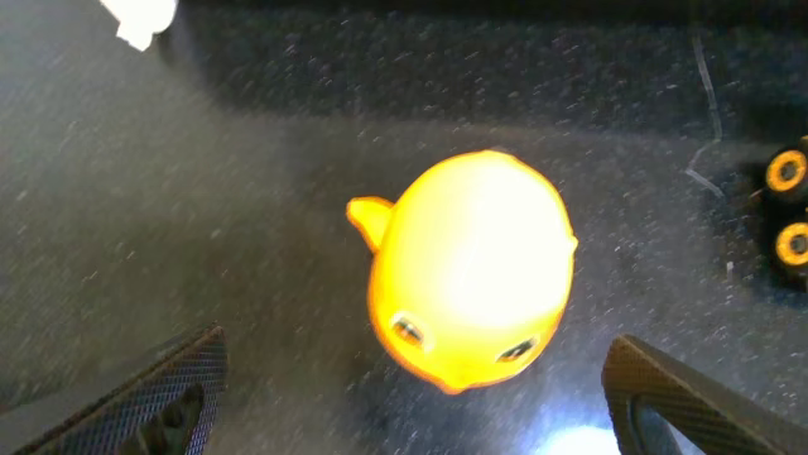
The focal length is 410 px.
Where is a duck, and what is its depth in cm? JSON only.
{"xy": [474, 285], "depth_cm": 10.2}
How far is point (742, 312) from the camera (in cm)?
22.5
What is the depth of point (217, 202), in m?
0.256
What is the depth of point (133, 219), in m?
0.256
